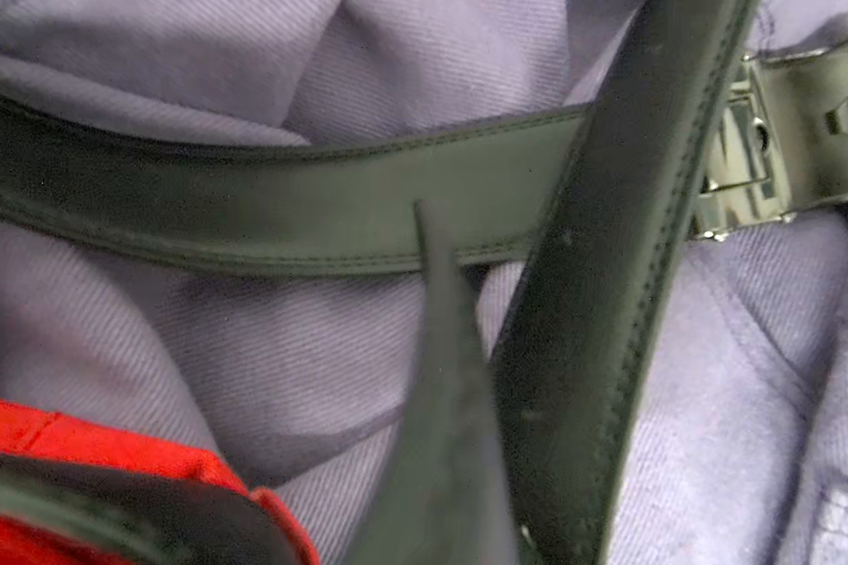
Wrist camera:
Looking at this frame, how far are the fingertips from the buckle? Reply in plain English. roughly 0.126 meters
